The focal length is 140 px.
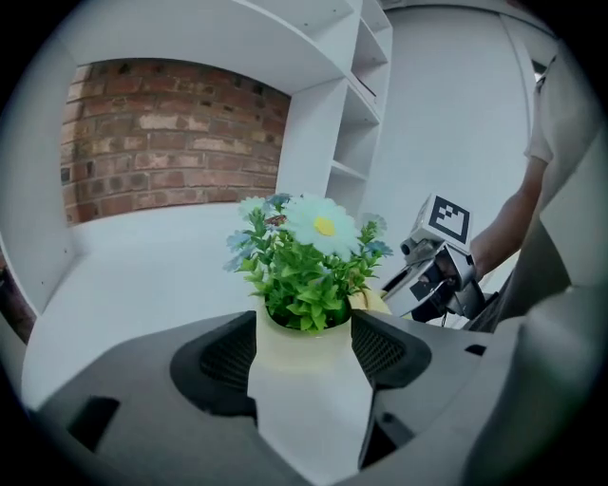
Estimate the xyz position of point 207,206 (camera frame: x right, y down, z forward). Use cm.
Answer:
(-30.8, -11.2, 39.5)

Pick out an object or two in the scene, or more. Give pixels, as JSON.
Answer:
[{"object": "flower pot", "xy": [299, 365]}, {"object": "brick wall", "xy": [161, 142]}]

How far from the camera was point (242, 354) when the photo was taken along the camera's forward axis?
0.068 m

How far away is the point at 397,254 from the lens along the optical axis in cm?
53.2

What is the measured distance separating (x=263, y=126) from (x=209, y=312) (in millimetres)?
624

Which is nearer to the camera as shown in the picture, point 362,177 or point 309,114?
point 309,114

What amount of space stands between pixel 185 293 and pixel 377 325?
285mm

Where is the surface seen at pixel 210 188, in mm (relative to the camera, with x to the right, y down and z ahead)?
(-335, -189, 436)

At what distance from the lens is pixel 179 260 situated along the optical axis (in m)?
0.265

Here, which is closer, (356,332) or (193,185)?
(356,332)

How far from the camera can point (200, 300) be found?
0.652 feet

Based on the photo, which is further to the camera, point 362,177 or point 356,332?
point 362,177

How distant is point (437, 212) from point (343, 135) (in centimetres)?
62.9

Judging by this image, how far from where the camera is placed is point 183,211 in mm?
346

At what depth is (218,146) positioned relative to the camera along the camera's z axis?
0.390 meters

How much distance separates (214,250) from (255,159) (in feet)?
1.272

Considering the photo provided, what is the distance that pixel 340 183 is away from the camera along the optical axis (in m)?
0.632

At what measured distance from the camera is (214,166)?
1.357 ft
